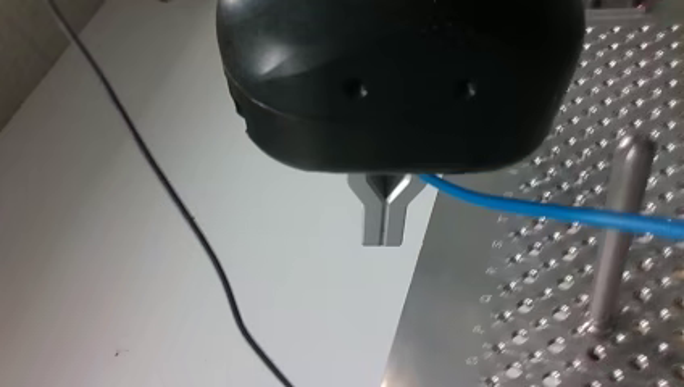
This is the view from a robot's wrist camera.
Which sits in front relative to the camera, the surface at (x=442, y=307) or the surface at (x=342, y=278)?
surface at (x=442, y=307)

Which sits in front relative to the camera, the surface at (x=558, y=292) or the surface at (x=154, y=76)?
surface at (x=558, y=292)

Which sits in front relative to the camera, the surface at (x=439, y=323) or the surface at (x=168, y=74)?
surface at (x=439, y=323)

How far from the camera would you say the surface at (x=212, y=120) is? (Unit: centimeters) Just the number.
164.7

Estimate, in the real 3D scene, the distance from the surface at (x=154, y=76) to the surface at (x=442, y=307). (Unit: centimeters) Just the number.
188.2

